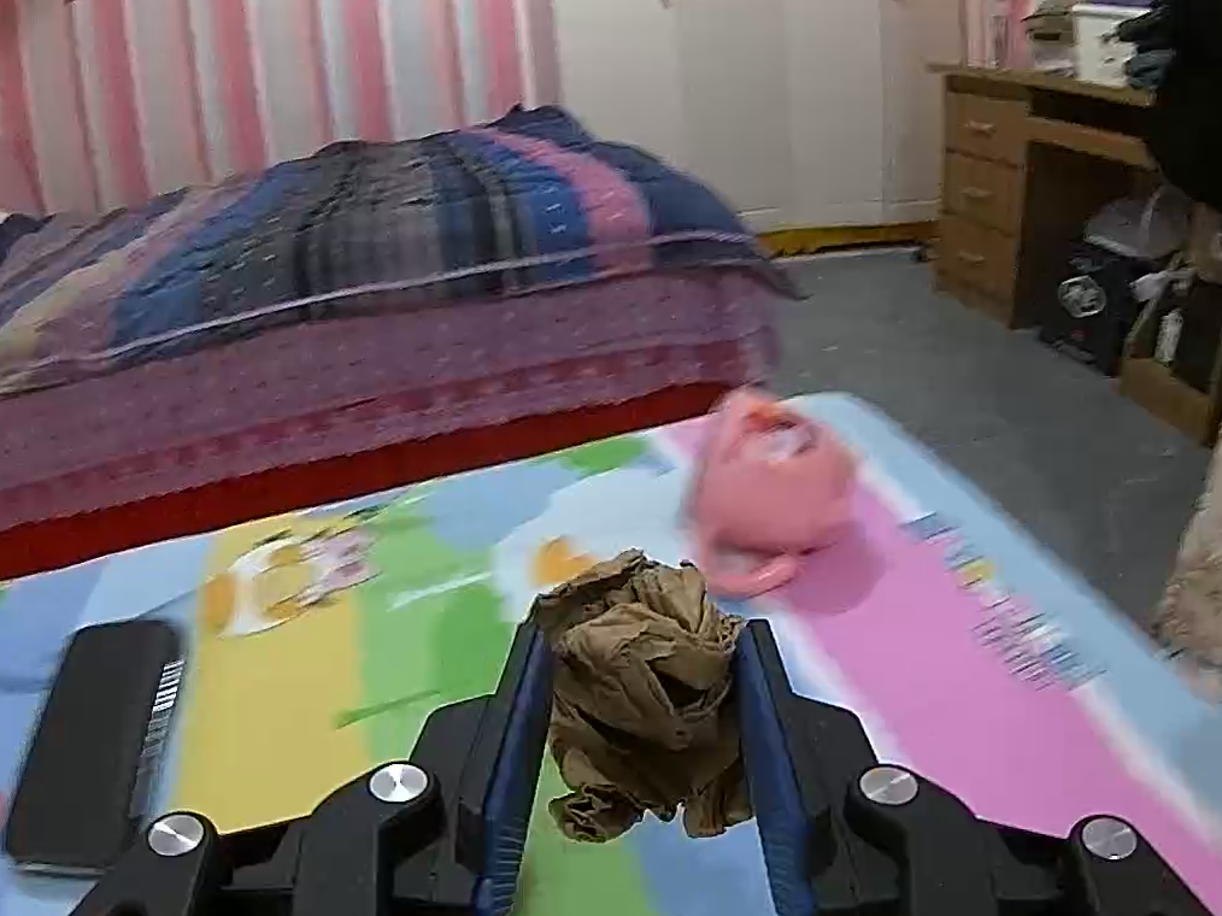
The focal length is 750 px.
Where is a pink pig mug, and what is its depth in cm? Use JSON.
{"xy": [768, 493], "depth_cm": 34.9}
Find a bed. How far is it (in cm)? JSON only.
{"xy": [304, 324], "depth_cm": 96.6}
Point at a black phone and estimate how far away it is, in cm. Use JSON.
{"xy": [99, 746], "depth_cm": 26.0}
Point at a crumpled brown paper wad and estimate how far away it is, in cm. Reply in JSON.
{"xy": [647, 698], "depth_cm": 10.4}
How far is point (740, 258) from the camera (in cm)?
106.7
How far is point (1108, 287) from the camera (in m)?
1.590
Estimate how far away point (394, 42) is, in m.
2.416
